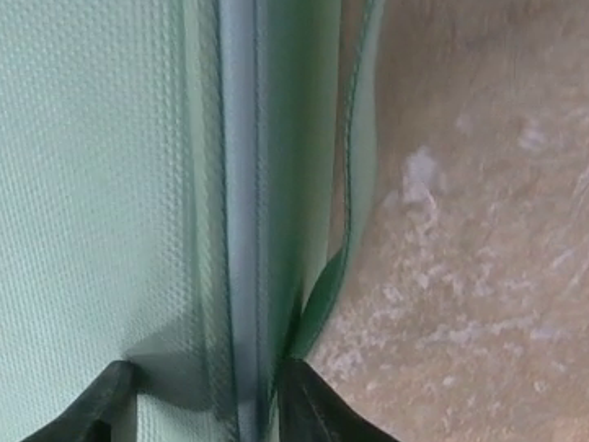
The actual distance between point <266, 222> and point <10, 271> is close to 54 mm.
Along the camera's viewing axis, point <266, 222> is 123 mm out.
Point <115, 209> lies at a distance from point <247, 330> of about 32 mm.
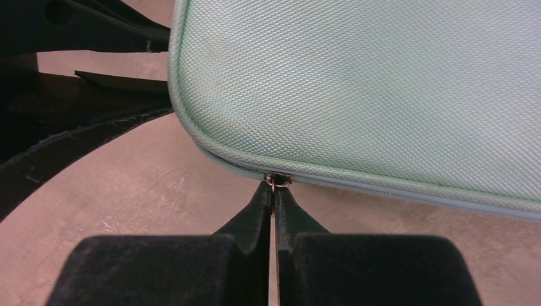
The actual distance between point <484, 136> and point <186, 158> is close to 195 mm.
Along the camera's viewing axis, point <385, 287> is 31 mm out.
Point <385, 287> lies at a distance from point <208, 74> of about 122 mm.
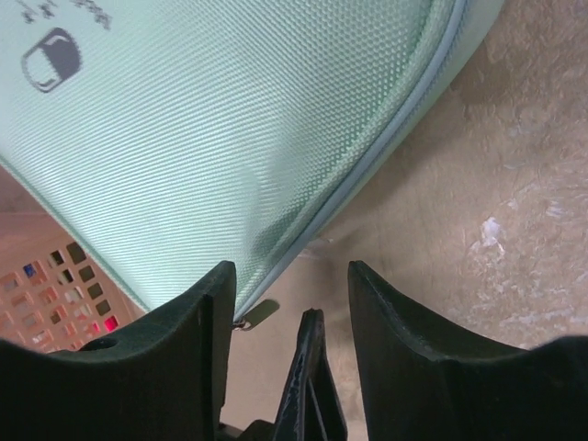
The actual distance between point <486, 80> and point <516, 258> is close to 88 mm.
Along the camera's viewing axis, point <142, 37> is 162 mm out.
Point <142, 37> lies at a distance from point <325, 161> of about 91 mm.
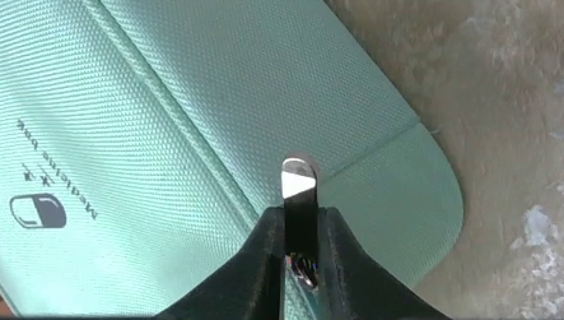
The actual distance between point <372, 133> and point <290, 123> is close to 30 mm.
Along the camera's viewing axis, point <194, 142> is 169 mm out.
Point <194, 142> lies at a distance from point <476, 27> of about 101 mm.
